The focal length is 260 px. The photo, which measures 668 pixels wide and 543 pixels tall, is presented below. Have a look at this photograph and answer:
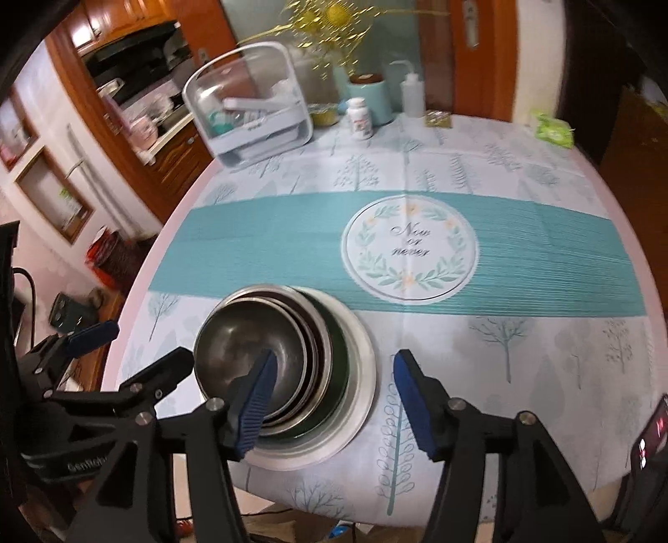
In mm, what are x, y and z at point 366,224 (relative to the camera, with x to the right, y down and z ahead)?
(49, -99, 386)

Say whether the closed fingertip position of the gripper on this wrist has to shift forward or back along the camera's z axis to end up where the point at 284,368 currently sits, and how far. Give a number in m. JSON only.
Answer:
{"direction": "forward", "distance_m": 0.080}

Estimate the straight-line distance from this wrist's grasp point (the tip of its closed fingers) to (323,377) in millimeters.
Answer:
93

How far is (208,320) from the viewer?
0.224 metres

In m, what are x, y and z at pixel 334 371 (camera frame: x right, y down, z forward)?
(-0.001, 0.077, 0.226)

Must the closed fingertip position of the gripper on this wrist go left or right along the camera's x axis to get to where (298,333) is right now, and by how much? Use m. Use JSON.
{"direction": "left", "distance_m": 0.032}

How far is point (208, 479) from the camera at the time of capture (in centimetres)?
4.8

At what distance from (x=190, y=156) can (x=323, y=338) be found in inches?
66.27

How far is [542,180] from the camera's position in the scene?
0.370 meters

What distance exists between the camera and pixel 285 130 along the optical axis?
51.3cm

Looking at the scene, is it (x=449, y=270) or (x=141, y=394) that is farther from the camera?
(x=449, y=270)

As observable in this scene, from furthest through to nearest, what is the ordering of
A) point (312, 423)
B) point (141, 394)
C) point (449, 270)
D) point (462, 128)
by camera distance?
1. point (462, 128)
2. point (449, 270)
3. point (312, 423)
4. point (141, 394)

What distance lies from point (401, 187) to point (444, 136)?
243 mm

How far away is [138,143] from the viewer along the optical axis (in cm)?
91.6

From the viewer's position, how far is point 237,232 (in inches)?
17.32

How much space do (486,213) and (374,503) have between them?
0.437 m

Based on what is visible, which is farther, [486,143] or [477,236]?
[486,143]

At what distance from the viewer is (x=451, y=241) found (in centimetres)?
34.0

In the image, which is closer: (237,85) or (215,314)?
(215,314)

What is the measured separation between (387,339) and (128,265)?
146.0 cm

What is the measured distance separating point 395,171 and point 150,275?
54.8cm

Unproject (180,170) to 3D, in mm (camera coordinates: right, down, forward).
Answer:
(-954, -724, 1248)

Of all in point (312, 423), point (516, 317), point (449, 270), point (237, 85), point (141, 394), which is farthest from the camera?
point (237, 85)

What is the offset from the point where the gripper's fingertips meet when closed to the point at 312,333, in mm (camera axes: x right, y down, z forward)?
(-22, 4, 94)

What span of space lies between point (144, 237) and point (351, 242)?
1.541 meters

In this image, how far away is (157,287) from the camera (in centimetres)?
42.0

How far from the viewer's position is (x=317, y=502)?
0.205 meters
